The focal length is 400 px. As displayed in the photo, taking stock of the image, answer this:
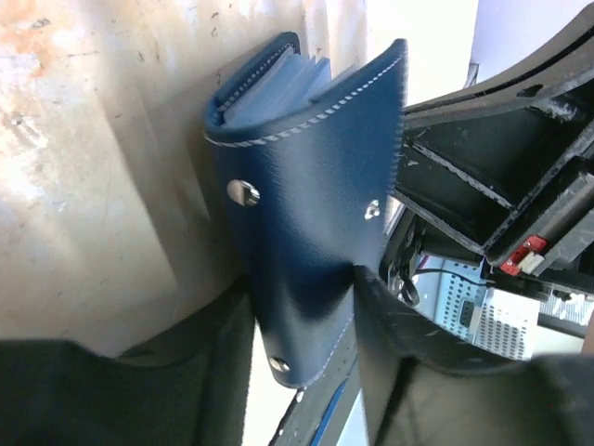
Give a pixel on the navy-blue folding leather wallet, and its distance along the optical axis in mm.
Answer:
(306, 186), 101 mm

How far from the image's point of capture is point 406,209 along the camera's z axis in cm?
35.9

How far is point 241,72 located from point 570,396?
10.5cm

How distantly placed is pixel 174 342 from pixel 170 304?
3.9cm

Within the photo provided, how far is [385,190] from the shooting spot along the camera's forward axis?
0.438 feet

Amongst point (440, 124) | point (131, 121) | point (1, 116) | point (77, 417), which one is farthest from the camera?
point (440, 124)

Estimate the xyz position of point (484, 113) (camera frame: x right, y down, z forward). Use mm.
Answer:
(71, -41, 149)

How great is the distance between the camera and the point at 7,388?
0.032 metres

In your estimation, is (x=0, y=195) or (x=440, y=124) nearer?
(x=0, y=195)

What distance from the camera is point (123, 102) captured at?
8.9 centimetres

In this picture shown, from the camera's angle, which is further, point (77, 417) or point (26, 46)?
point (26, 46)

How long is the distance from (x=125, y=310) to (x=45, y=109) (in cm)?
5.2

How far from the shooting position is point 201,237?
0.404 ft

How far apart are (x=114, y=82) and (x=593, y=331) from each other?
1.152m

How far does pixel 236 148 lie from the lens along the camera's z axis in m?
0.089

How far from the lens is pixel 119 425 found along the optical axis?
45 mm

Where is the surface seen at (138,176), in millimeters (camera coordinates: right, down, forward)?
(-38, -11, 97)

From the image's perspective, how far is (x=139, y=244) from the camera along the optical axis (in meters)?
0.103
